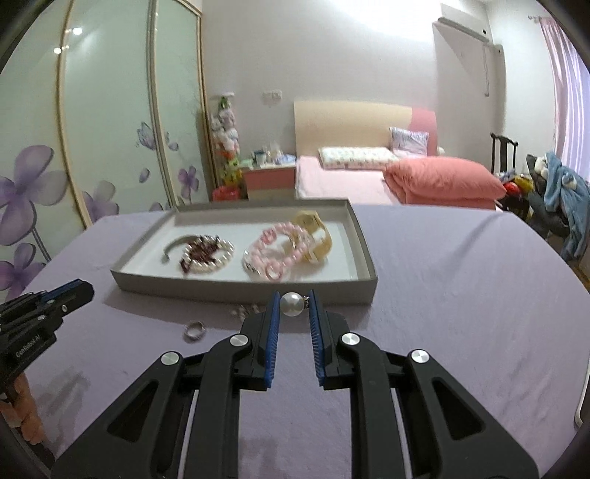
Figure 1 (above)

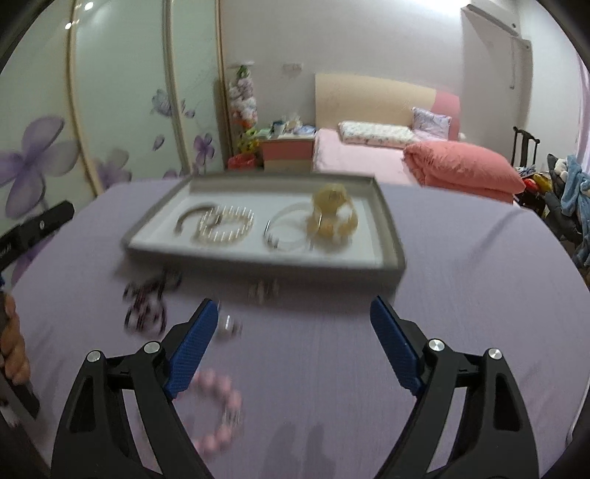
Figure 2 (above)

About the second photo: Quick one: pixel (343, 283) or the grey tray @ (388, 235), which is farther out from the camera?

the grey tray @ (388, 235)

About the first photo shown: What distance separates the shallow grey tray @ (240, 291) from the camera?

0.7 feet

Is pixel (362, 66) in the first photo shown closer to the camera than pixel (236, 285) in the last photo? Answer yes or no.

no

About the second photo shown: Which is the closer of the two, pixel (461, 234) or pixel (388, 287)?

pixel (388, 287)

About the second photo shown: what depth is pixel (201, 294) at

0.7 feet

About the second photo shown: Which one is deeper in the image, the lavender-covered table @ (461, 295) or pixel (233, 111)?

pixel (233, 111)

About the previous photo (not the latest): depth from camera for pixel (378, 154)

5.8 feet

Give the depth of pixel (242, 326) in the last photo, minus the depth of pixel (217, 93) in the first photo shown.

-5.4 feet

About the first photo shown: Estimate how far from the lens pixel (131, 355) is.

0.5 feet

